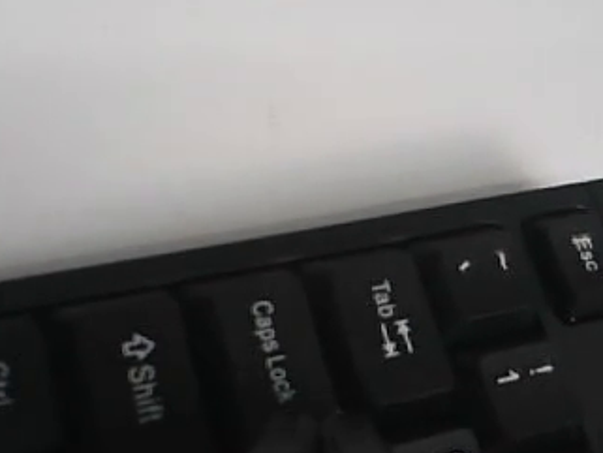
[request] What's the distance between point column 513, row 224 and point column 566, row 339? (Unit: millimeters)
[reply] 21mm or so.
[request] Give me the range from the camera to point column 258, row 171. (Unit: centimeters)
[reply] 16.8cm from the camera.
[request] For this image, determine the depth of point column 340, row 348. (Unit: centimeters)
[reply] Around 13.7cm.
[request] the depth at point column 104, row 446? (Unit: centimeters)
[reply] Point column 104, row 446 sits about 12.2cm away.
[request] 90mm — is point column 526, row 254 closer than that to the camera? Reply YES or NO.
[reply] NO
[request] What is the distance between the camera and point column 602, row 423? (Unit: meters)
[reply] Maybe 0.145m.
